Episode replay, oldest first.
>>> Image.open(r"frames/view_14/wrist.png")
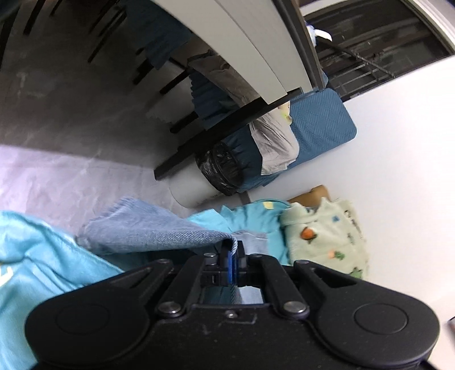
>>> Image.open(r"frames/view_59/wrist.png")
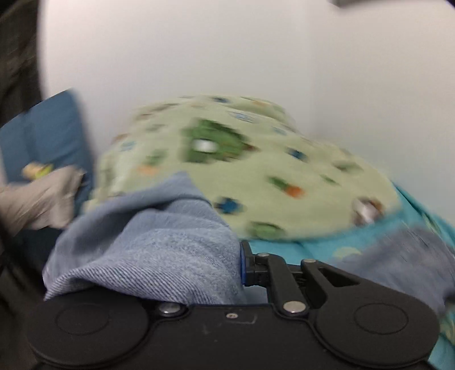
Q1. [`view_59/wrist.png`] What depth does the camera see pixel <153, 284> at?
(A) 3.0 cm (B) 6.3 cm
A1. B

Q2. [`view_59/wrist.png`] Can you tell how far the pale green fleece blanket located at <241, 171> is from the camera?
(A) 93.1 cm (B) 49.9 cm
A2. B

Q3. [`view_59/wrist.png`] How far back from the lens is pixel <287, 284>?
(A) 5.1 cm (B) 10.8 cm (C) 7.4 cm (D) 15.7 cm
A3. C

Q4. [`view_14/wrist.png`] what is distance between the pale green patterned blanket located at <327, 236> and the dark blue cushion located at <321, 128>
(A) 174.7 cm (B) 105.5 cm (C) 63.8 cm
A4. C

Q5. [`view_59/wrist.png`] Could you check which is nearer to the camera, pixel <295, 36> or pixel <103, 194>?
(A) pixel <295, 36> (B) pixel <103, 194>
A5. B

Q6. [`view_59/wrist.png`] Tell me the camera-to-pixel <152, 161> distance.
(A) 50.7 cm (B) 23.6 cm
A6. A

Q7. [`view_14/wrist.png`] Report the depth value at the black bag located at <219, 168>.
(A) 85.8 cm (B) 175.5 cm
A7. A

